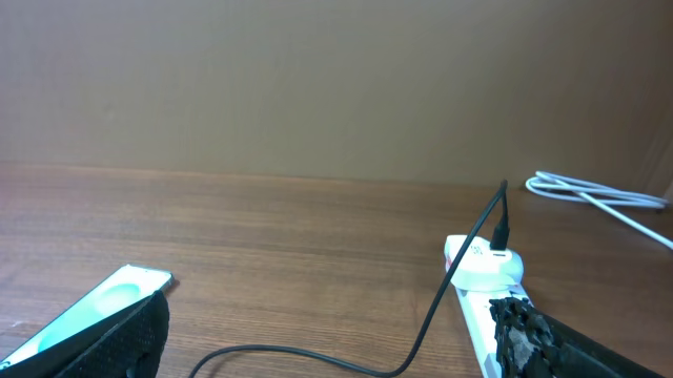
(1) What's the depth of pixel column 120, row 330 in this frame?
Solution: Pixel column 120, row 330 sits about 73 millimeters away.
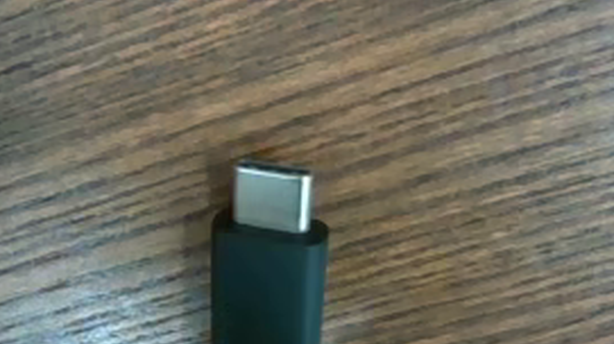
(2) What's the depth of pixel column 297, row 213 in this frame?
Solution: Pixel column 297, row 213 sits about 78 millimeters away.
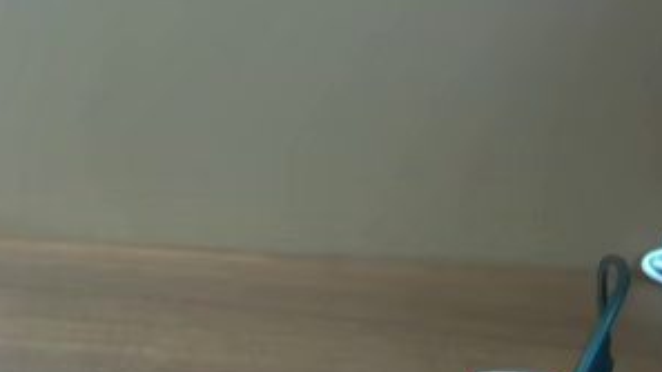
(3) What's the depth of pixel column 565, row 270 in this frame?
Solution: Pixel column 565, row 270 sits about 658 millimeters away.
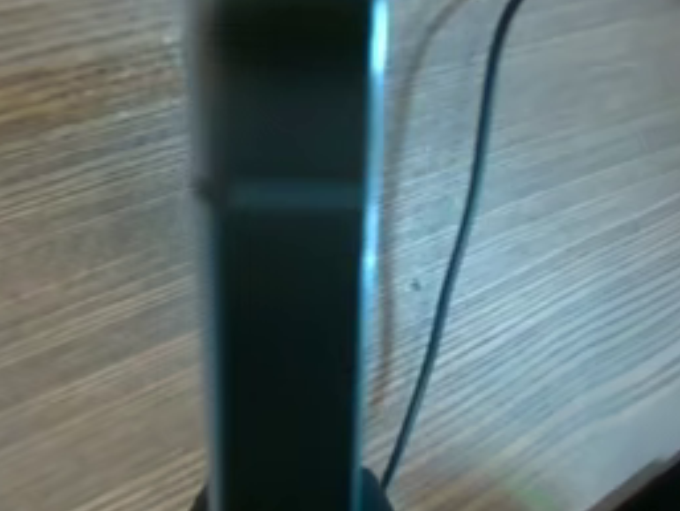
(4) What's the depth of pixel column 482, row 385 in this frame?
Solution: Pixel column 482, row 385 sits about 381 millimeters away.
